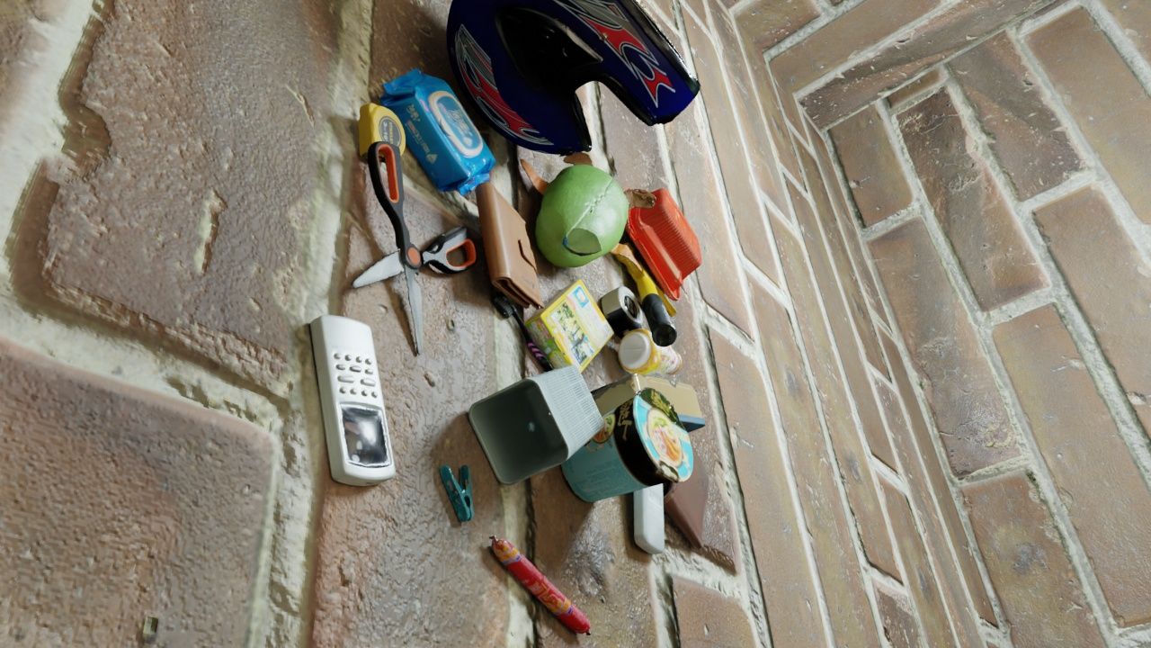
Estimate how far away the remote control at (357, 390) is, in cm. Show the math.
Edges: (337, 315), (365, 485)
Physical size across the line of sight: about 14.6 cm
Size in pixels = sqrt((365 - 337)^2 + (485 - 315)^2) = 172 px
Focal length: about 830 px
Distance = focal length * physical size / size in pixels = 830 * 14.6 / 172 = 70.5 cm
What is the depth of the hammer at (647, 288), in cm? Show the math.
Edges: (623, 243), (672, 345)
Physical size across the line of sight: about 15.8 cm
Size in pixels = sqrt((672 - 623)^2 + (345 - 243)^2) = 113 px
Distance = focal length * physical size / size in pixels = 830 * 15.8 / 113 = 116.1 cm
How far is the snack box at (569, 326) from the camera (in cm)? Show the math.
Edges: (550, 302), (591, 361)
Physical size across the line of sight: about 9.1 cm
Size in pixels = sqrt((591 - 550)^2 + (361 - 302)^2) = 72 px
Distance = focal length * physical size / size in pixels = 830 * 9.1 / 72 = 104.9 cm
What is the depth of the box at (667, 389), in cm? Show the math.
Edges: (591, 391), (702, 413)
Physical size across the line of sight: about 14.2 cm
Size in pixels = sqrt((702 - 591)^2 + (413 - 391)^2) = 113 px
Distance = focal length * physical size / size in pixels = 830 * 14.2 / 113 = 104.3 cm
